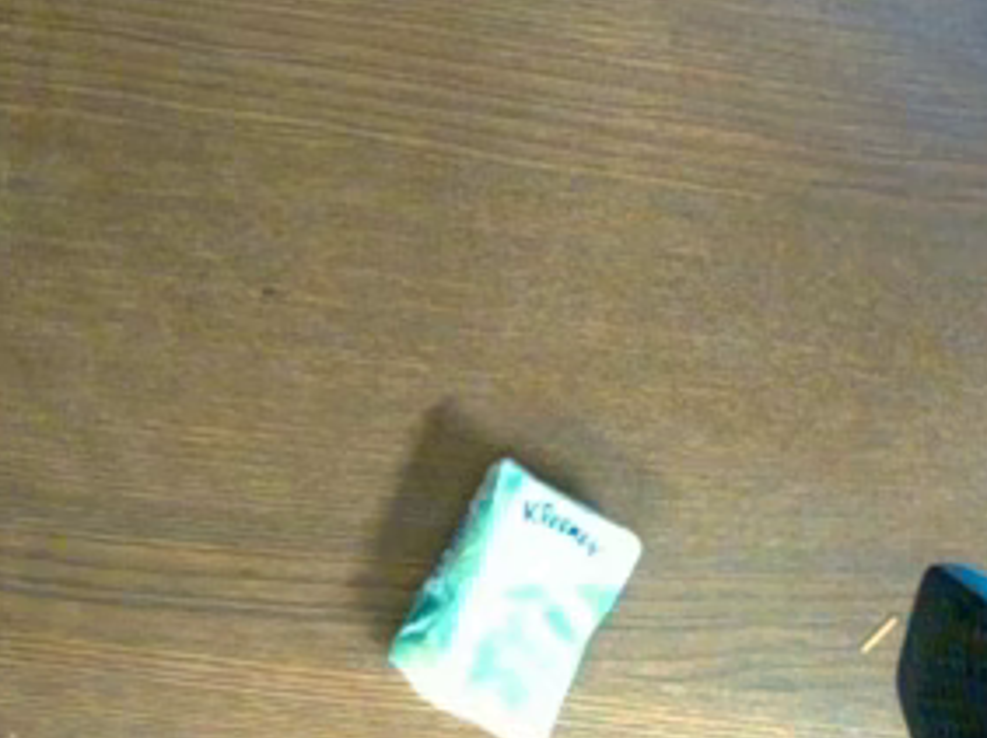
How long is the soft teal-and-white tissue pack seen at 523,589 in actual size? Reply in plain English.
Based on the photo, the length of the soft teal-and-white tissue pack seen at 523,589 is estimated at 7.8 centimeters.
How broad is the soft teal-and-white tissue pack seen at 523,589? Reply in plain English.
The soft teal-and-white tissue pack seen at 523,589 is roughly 5.1 centimeters across.
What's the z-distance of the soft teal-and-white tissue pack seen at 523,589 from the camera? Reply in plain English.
The range from the camera to the soft teal-and-white tissue pack seen at 523,589 is 35.6 centimeters.
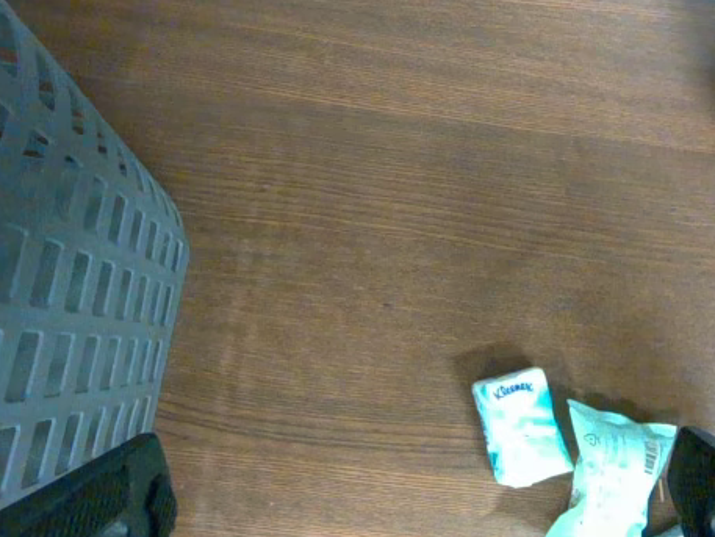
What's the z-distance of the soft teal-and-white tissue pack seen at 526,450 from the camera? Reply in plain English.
The range from the camera to the soft teal-and-white tissue pack seen at 526,450 is 35.2 centimeters.
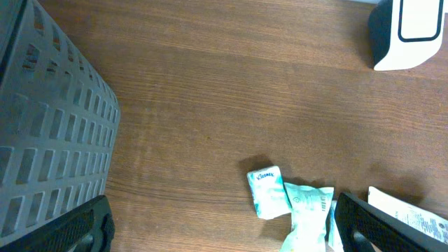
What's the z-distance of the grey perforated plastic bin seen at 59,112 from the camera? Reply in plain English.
The range from the camera to the grey perforated plastic bin seen at 59,112 is 21.4 centimeters.
